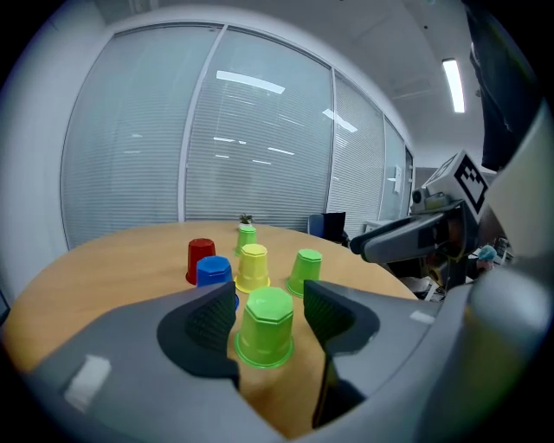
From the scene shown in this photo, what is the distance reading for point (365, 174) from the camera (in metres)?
1.255

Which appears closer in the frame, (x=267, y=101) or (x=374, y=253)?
(x=374, y=253)

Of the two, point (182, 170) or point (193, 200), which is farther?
point (193, 200)

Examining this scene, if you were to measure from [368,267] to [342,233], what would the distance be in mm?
676

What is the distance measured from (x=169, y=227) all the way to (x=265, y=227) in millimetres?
497

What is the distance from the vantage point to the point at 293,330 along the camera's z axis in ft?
0.491

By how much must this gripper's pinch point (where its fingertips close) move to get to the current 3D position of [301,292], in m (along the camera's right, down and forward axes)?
(0.044, 0.083, 0.116)

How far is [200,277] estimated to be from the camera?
153 mm

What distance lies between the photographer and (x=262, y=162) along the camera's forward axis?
0.800 metres

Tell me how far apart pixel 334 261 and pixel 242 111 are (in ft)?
3.134

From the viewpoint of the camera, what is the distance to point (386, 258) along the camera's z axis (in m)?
0.099

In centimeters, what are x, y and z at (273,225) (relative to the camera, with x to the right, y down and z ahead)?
(-0.1, 3.6, 92.5)

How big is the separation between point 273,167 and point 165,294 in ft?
2.763

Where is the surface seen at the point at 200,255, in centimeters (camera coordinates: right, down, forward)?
(-13.3, 6.4, 21.3)

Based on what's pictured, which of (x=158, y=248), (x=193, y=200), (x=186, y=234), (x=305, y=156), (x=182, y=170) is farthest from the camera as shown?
(x=305, y=156)

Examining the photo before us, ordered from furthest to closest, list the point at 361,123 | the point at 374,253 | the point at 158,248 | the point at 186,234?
1. the point at 361,123
2. the point at 186,234
3. the point at 158,248
4. the point at 374,253

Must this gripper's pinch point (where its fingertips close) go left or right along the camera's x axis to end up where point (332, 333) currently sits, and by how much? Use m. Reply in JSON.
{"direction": "right", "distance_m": 0.027}

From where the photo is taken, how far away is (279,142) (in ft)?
2.663

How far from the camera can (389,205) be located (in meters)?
1.670

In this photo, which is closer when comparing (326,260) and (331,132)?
(326,260)

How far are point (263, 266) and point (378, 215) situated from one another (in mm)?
1983

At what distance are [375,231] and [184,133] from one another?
90.6 centimetres

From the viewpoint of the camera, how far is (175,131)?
0.545 meters

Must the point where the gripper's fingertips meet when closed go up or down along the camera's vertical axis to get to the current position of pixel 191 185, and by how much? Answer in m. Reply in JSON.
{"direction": "up", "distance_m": 0.253}

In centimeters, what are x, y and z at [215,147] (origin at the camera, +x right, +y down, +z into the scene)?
(-34.4, -42.7, 66.9)

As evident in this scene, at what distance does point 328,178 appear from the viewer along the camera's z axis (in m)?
1.039

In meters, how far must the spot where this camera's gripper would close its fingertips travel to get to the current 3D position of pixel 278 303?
0.027
